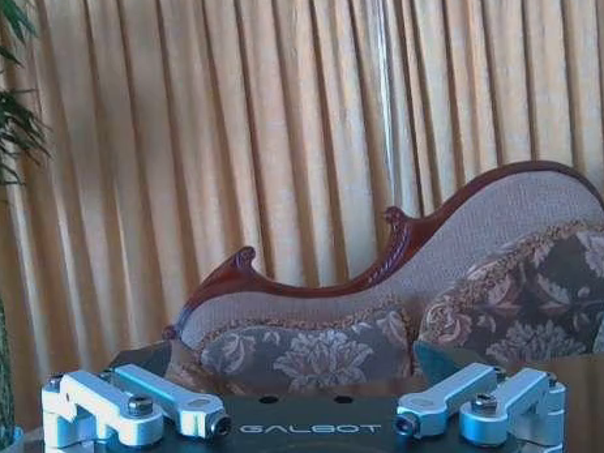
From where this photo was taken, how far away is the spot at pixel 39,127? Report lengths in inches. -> Close to 87.3 in.
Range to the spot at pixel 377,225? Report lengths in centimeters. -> 244.1 cm, roughly.
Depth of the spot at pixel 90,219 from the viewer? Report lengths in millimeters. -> Its depth is about 2357 mm.
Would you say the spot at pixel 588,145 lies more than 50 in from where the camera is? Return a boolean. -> True
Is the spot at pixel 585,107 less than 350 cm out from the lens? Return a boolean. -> True
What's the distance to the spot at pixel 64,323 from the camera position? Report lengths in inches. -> Estimated at 92.7 in.
